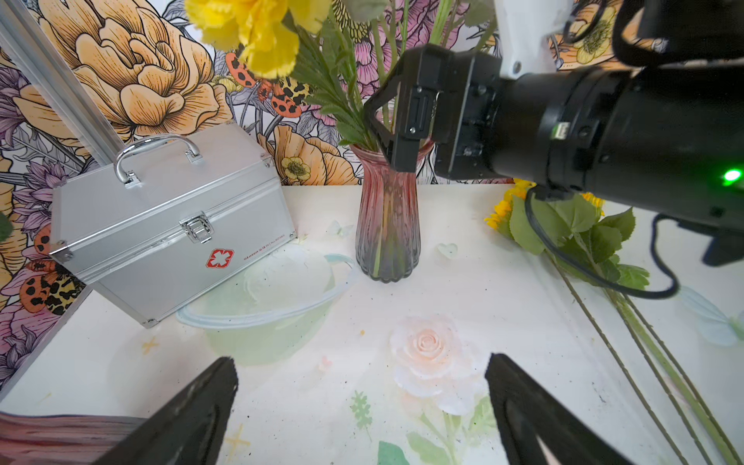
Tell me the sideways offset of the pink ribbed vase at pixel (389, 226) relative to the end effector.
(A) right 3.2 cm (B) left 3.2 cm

A

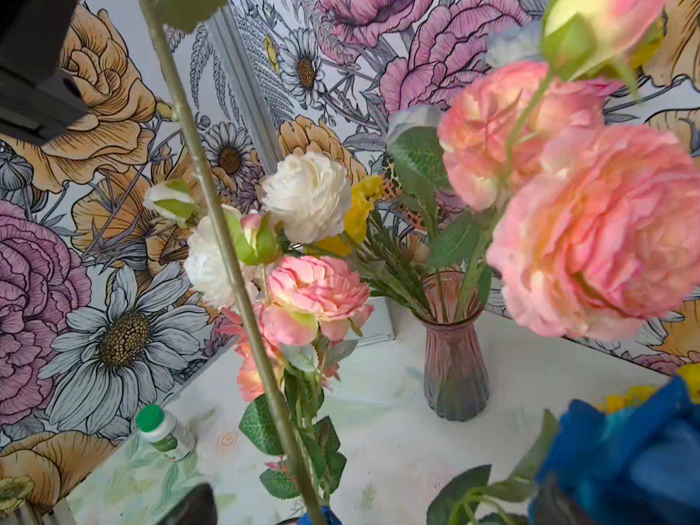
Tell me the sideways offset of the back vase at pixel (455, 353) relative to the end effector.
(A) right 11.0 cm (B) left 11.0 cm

A

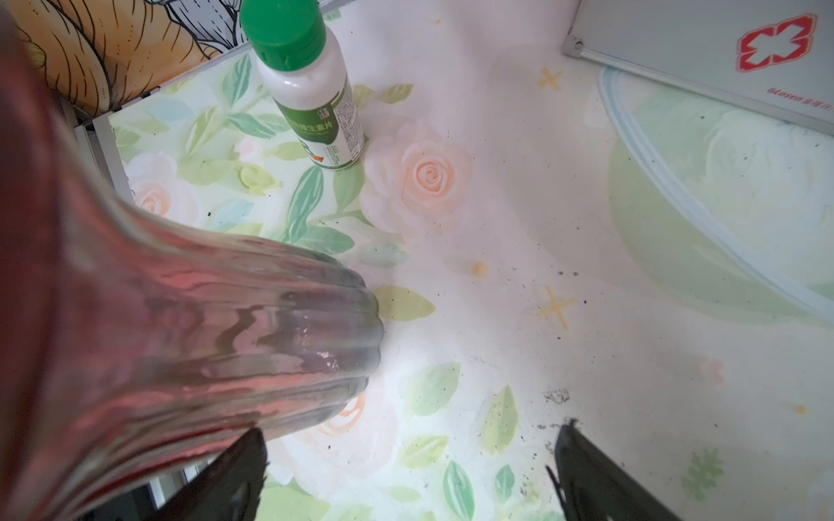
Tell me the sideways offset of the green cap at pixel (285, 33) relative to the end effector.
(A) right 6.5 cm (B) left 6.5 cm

B

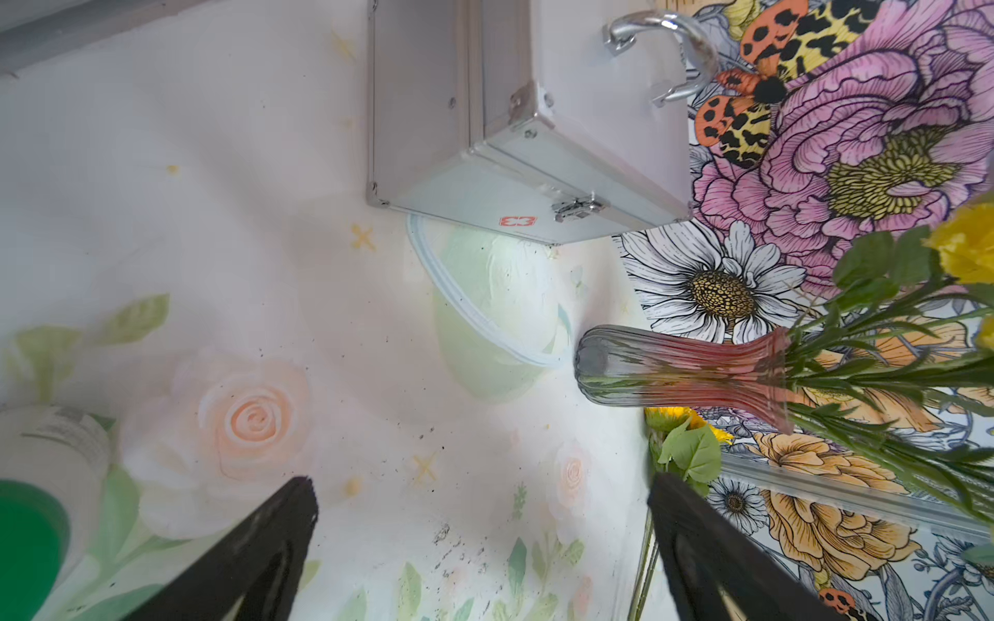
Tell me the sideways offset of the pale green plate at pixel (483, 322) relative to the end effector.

left 0.3 cm

